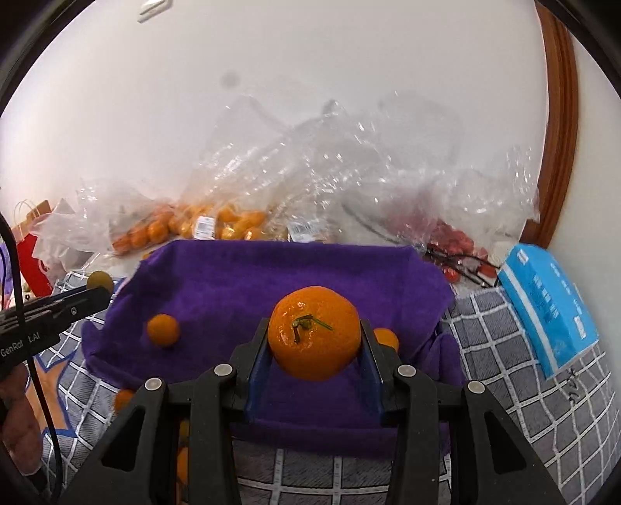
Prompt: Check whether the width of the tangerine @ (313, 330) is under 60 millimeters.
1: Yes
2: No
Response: 1

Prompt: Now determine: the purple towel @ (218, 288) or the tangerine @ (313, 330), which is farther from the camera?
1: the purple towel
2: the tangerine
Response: 1

